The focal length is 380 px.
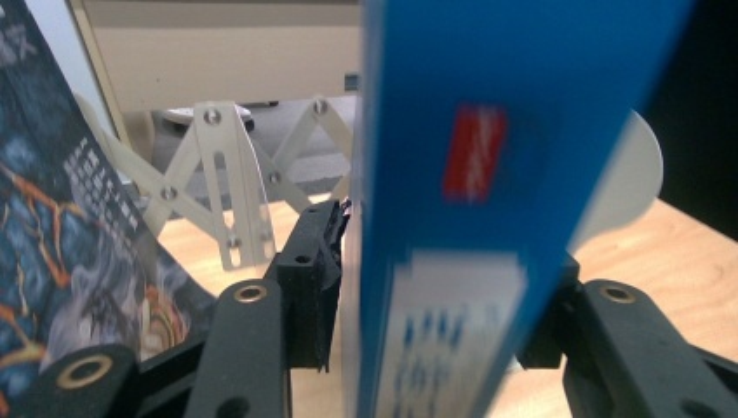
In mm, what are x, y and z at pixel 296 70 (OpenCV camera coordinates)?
(-267, -503, 1371)

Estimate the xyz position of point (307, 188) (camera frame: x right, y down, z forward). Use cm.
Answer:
(-25.5, -8.1, 153.4)

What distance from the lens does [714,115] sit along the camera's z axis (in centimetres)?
94.8

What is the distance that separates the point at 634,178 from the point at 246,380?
23.8cm

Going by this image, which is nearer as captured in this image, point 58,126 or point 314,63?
point 58,126

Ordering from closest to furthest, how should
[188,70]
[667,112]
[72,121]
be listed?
1. [72,121]
2. [667,112]
3. [188,70]

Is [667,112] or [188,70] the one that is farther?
[188,70]

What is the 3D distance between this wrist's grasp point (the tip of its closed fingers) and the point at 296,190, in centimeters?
18.3

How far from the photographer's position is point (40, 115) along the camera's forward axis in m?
0.158

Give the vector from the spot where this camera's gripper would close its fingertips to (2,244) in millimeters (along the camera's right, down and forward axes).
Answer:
(-131, 4, 10)

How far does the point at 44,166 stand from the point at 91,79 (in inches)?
50.30

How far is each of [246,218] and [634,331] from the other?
0.247 m

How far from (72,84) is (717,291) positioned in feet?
4.965

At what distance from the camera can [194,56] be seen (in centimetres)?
122.0

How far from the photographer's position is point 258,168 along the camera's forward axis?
0.827ft

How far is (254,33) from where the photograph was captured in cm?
124.4

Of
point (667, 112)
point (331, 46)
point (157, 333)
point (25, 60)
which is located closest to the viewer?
point (25, 60)

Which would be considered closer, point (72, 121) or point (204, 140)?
point (72, 121)

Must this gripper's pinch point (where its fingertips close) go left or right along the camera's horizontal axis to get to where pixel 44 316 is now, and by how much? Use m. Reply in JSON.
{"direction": "left", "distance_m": 0.126}

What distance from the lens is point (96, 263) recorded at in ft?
0.567

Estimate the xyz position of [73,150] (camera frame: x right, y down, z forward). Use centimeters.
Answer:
(-13.9, -2.7, 17.6)

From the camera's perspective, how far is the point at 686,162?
1.017 m

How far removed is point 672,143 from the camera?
105.1 centimetres

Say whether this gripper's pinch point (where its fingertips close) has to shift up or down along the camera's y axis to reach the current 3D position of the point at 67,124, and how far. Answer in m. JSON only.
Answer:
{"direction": "up", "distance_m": 0.047}

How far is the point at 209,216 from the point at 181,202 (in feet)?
0.068

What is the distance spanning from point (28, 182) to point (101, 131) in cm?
7.0

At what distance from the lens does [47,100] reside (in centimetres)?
16.4
